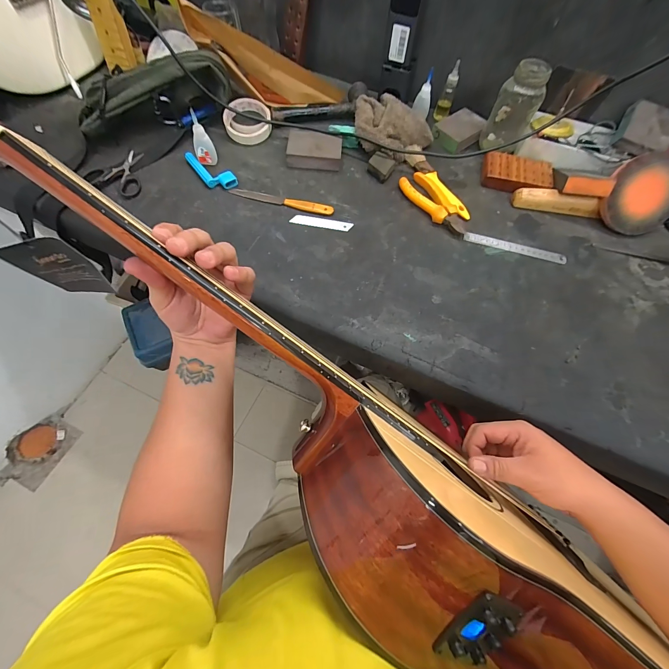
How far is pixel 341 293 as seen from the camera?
45.9 centimetres

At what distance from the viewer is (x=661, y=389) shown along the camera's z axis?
41.1 cm

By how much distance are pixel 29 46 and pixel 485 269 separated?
0.872 m

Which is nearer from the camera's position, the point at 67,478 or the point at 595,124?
the point at 595,124

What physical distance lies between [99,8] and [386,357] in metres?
0.812

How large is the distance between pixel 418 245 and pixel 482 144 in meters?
0.300

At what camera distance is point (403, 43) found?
548 mm

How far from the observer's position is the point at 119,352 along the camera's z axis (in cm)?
117.9

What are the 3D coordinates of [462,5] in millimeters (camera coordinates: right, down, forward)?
(217, -557, 515)

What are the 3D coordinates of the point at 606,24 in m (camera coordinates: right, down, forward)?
(0.426, -0.486, 0.475)

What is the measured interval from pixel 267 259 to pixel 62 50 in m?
0.586

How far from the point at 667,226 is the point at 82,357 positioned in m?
1.588

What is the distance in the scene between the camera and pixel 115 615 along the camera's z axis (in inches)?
7.42

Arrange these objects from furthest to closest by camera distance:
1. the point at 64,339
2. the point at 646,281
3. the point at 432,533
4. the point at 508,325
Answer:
the point at 64,339
the point at 646,281
the point at 508,325
the point at 432,533

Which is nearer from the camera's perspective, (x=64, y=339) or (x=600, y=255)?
(x=600, y=255)

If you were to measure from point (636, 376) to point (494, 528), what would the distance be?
0.298 meters

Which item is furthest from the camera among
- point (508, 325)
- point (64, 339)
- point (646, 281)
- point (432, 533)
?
point (64, 339)

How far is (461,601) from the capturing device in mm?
195

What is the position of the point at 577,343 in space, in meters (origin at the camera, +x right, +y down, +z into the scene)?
(0.353, 0.013, 0.440)

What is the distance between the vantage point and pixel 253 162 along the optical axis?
56.4 cm

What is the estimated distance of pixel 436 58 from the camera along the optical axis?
579mm

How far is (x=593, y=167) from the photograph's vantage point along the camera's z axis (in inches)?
21.64

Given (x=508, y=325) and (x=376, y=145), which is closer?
(x=508, y=325)
